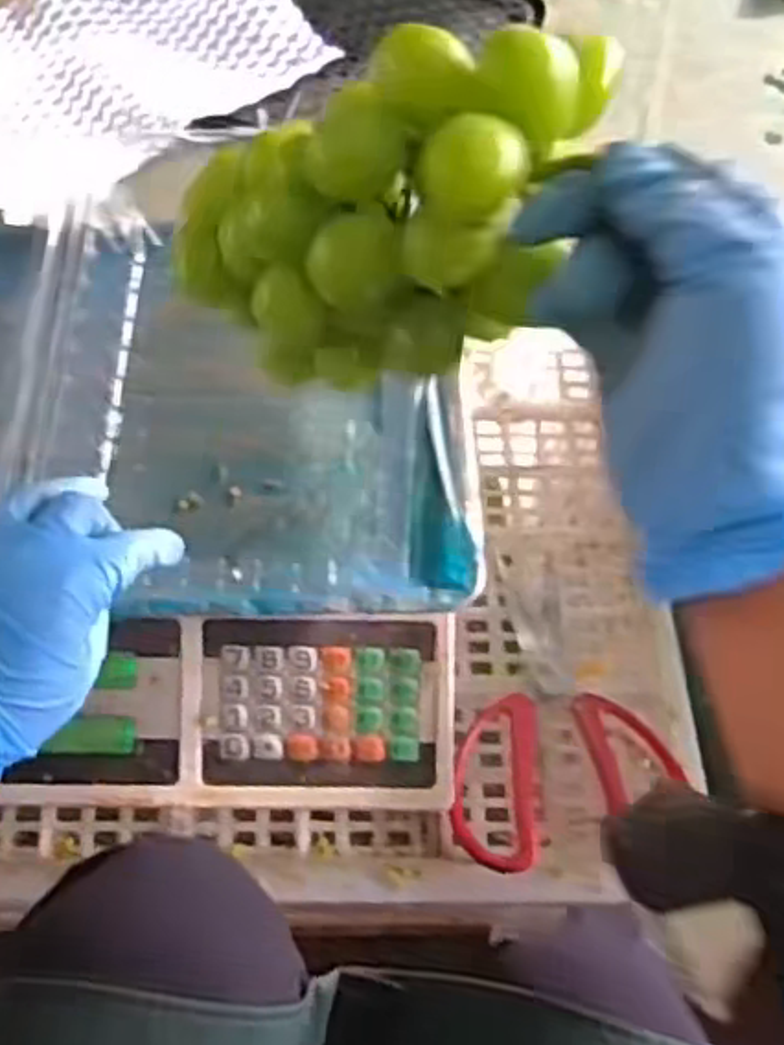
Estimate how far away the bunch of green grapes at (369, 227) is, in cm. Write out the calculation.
Endpoints: (236, 320), (620, 50)
Physical size: about 16.3 cm
Size in the image = sqrt((620 - 236)^2 + (320 - 50)^2) = 469 px
Focal length: about 1040 px
Distance = focal length * physical size / size in the image = 1040 * 16.3 / 469 = 36.1 cm
